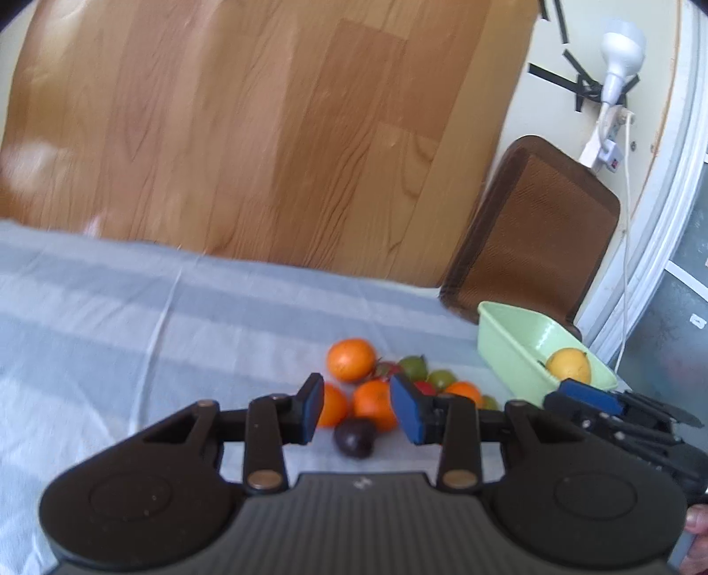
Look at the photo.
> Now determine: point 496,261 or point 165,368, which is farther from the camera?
Point 496,261.
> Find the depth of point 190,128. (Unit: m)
0.323 m.
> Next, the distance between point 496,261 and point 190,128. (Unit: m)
0.493 m.
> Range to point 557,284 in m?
0.575 m.
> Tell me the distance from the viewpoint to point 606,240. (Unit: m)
0.552 m.
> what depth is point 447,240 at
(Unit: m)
0.486 m.
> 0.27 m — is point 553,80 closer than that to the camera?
No.
